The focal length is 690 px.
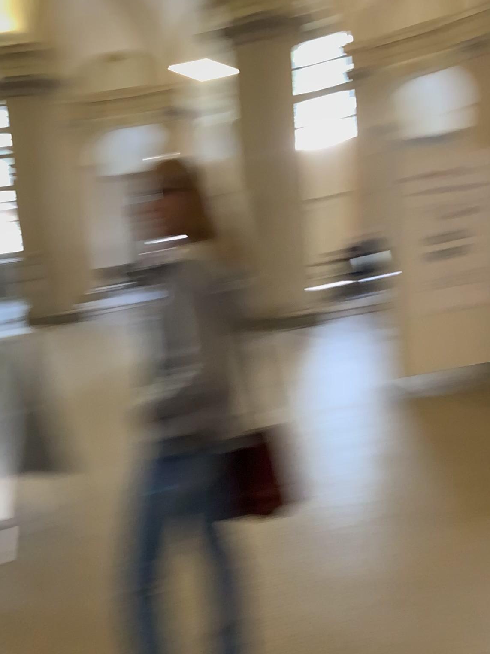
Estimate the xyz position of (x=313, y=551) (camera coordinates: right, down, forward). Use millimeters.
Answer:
(307, 998, 3082)

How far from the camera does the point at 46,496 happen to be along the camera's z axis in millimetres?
3969

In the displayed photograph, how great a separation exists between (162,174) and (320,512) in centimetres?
220

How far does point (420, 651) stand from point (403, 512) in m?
1.11

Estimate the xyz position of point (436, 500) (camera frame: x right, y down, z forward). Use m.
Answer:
(0.97, 0.88, 3.51)

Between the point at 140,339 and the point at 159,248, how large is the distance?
0.82 ft

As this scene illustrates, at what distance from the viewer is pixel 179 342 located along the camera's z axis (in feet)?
5.59

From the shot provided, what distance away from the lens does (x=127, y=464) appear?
1840 millimetres

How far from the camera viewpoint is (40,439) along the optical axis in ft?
13.8

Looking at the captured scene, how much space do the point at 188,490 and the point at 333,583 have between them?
3.72 feet

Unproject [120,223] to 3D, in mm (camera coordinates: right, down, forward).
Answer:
(-346, -290, 1913)

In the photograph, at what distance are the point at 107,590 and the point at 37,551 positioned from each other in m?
1.51

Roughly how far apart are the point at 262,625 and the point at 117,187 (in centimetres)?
166

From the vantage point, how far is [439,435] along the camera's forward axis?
4502 millimetres

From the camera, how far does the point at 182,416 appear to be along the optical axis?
1800 mm

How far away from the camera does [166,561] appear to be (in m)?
3.04

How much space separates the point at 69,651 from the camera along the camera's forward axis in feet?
8.05

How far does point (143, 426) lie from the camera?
1781 mm
